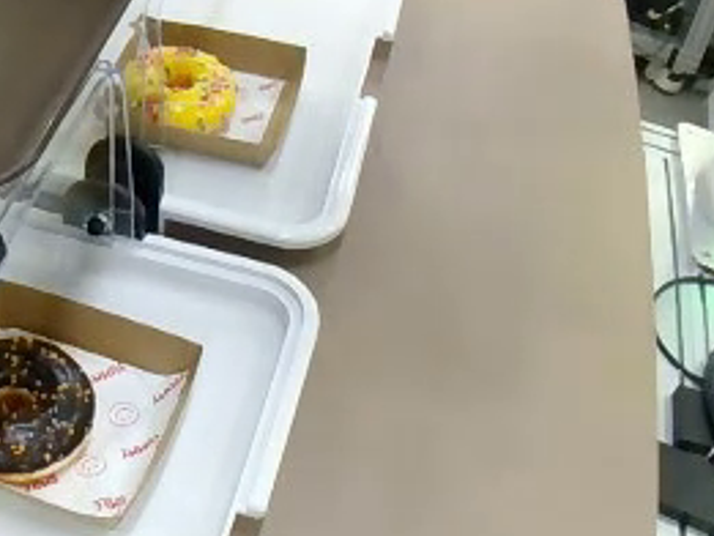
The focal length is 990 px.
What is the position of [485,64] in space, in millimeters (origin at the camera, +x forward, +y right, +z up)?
(903, 122, 187)

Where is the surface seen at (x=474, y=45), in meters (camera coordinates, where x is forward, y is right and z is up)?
(0.921, 0.115, 0.209)

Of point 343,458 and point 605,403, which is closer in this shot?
point 343,458

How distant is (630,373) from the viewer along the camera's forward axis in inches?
27.02

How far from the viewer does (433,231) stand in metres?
0.738

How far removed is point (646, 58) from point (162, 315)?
2292 mm

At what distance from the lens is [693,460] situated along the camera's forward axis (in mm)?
806

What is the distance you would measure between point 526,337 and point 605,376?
0.062 metres

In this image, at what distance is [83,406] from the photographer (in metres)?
0.541

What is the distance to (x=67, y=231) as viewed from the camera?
25.09 inches

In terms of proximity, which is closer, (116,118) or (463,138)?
(116,118)

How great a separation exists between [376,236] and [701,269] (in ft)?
1.451

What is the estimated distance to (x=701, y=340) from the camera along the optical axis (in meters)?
0.929

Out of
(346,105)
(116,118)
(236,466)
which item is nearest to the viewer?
(236,466)

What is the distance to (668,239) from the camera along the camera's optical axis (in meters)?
1.014

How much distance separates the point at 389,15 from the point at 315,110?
147mm

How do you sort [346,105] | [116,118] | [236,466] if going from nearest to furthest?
[236,466], [116,118], [346,105]

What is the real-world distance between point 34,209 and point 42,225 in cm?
1.6

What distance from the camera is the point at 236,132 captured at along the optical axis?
2.486 ft

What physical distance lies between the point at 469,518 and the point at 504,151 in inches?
13.62

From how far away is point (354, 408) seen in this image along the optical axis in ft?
2.015

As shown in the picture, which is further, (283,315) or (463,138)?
(463,138)

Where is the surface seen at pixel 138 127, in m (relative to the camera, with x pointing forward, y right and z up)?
(0.698, -0.155, 0.103)
